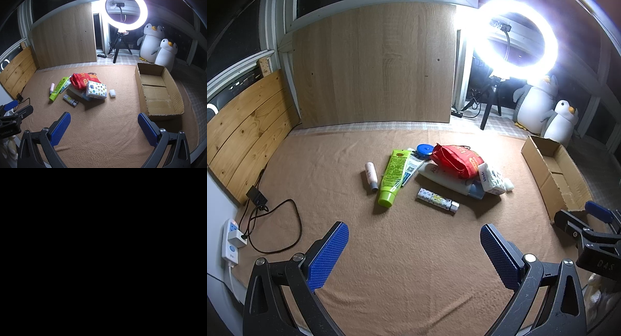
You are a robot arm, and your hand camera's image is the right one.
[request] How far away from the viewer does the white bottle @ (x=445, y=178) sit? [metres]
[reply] Somewhere near 0.31 metres.
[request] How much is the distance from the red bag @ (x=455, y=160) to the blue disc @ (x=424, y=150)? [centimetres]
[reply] 11 centimetres or so.
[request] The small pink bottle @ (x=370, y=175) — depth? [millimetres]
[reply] Close to 322 millimetres.
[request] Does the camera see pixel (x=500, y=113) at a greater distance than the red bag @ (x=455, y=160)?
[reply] yes
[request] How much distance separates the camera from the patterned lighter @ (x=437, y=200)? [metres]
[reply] It's 0.29 metres away.
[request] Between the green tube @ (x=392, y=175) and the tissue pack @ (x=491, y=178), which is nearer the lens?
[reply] The tissue pack, it seems.
